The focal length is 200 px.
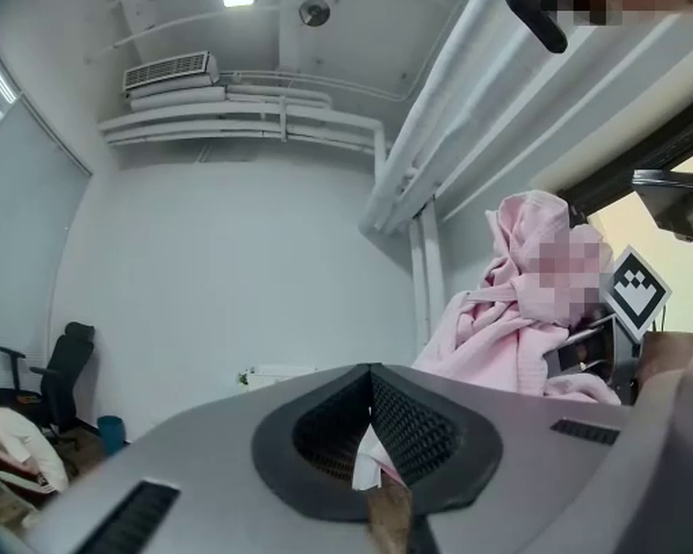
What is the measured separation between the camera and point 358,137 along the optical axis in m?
1.416

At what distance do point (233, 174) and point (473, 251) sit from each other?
6.262 feet

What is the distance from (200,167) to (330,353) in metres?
1.863

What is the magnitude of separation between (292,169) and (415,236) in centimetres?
114.7

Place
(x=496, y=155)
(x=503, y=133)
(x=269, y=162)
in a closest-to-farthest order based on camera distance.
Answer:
1. (x=503, y=133)
2. (x=496, y=155)
3. (x=269, y=162)

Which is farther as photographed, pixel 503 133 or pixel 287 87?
pixel 287 87

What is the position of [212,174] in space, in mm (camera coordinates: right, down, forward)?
(-1146, -840, 1472)

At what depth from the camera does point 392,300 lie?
1.467 metres

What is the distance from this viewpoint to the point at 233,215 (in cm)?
142.9

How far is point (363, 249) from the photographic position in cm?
151.9

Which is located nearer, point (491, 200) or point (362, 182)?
point (491, 200)

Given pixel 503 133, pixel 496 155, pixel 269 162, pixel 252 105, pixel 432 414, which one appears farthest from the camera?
pixel 269 162

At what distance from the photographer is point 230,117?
128.6 cm

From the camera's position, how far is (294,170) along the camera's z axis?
1.575m

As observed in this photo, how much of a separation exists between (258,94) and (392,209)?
1327 mm

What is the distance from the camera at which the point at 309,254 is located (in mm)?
1450

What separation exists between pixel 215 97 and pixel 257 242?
1.158 metres

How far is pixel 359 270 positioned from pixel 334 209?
0.521 meters

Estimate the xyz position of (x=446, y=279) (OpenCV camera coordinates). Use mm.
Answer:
(701, 21, 1342)

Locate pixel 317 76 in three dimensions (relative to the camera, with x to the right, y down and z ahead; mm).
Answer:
(-261, -1498, 1151)

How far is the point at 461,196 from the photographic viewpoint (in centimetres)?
120.5

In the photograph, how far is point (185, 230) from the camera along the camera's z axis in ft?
4.444

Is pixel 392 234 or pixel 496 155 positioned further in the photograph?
pixel 392 234
